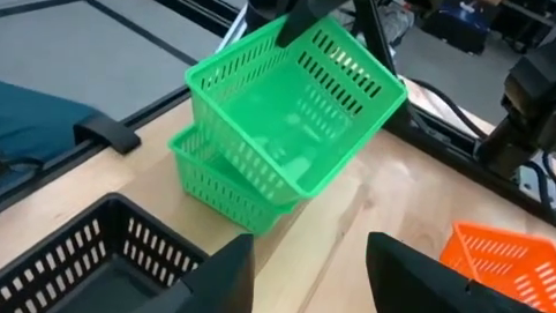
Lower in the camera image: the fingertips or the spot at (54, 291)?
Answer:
The spot at (54, 291) is lower in the camera image.
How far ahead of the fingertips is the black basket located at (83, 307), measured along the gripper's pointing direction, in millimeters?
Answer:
Only counting the approach direction, the black basket located at (83, 307) is forward of the fingertip plane by 108mm.
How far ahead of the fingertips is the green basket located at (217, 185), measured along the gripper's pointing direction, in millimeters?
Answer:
Only counting the approach direction, the green basket located at (217, 185) is forward of the fingertip plane by 184mm.
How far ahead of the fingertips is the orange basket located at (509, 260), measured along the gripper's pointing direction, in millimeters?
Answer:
Only counting the approach direction, the orange basket located at (509, 260) is forward of the fingertip plane by 214mm.
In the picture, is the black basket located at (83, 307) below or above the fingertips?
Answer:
The black basket located at (83, 307) appears below the fingertips in the picture.
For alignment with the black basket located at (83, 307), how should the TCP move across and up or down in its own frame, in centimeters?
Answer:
The in-plane displacement from the gripper axis to the black basket located at (83, 307) amounts to 13.8cm to the left and 10.9cm down.
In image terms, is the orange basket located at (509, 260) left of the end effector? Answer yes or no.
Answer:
No
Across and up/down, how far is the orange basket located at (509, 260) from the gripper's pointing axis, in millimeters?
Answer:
To line the gripper up with the orange basket located at (509, 260) in its own frame, it should move 217mm to the right and 139mm down.
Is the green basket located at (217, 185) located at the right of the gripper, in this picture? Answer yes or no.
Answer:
No
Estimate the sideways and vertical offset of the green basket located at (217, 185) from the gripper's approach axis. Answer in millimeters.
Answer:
The alignment correction needed for the green basket located at (217, 185) in the gripper frame is 56mm to the left and 50mm down.
